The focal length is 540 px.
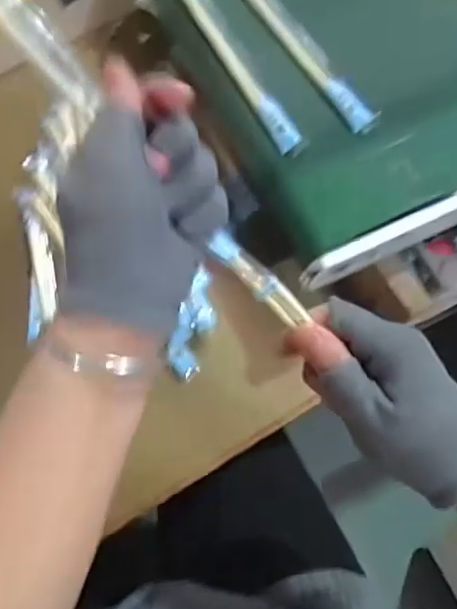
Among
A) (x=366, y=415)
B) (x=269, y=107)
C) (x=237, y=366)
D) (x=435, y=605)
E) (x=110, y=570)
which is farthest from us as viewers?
(x=435, y=605)

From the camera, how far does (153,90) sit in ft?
0.85

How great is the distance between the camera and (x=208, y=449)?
0.50 metres

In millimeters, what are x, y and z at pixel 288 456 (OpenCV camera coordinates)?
(60, 154, 549)

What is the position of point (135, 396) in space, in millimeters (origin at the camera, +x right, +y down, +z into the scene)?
(-45, 45, 263)

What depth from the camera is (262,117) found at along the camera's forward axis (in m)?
0.46

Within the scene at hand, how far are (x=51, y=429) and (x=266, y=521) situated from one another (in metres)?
0.34

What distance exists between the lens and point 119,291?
9.33 inches

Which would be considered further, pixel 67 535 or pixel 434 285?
pixel 434 285

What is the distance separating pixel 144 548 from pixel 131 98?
49.2cm

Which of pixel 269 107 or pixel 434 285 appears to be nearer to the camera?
pixel 269 107

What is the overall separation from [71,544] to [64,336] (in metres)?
0.10

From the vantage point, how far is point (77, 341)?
23.8cm

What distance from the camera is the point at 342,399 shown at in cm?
29.1

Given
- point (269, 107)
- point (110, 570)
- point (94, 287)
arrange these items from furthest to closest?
point (110, 570) → point (269, 107) → point (94, 287)

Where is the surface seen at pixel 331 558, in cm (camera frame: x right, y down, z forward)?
(9.8, 24.3, 52.2)

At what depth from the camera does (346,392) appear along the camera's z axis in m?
0.29

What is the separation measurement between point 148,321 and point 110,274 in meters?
0.03

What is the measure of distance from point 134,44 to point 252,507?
1.733 feet

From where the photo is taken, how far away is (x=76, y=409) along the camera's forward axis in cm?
24.0

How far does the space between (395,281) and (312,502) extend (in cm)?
23.6

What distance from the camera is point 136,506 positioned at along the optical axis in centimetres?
46.8
